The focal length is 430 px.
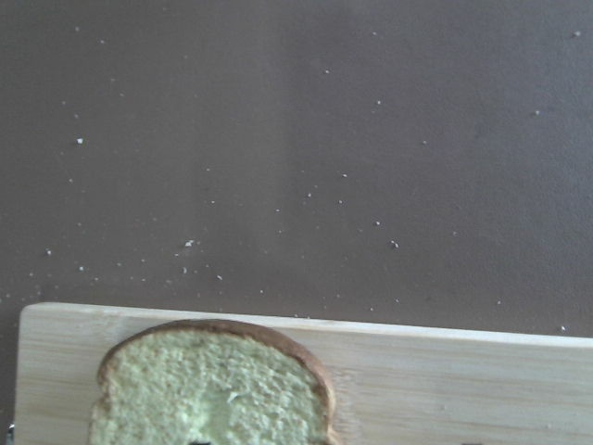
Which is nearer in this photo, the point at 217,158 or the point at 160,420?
the point at 160,420

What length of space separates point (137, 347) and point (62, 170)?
113 mm

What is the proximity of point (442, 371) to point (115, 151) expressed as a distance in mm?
195

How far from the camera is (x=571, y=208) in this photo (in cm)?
19.2

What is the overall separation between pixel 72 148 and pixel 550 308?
9.96 inches

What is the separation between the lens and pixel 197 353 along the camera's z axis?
0.183 metres

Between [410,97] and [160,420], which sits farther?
[410,97]

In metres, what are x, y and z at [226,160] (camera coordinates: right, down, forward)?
(-0.036, -0.031, 0.220)

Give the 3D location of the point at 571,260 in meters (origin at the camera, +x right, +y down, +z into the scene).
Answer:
(0.123, 0.017, 0.191)

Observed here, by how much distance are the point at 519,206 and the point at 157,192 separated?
0.582 feet

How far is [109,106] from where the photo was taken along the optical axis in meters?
0.232

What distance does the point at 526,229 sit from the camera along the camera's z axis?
0.640ft

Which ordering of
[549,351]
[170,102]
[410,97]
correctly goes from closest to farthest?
[549,351] < [410,97] < [170,102]

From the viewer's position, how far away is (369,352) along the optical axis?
19.0 cm

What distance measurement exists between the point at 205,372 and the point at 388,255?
0.098m

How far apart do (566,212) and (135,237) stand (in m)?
0.210

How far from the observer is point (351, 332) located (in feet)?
0.628

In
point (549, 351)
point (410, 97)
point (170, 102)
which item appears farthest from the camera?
point (170, 102)

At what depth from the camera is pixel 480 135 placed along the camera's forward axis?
0.200 meters

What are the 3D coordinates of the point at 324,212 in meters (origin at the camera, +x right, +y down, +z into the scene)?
(0.013, -0.004, 0.210)

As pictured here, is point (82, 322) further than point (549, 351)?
Yes

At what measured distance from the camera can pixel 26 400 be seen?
0.705 ft

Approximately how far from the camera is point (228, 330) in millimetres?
184
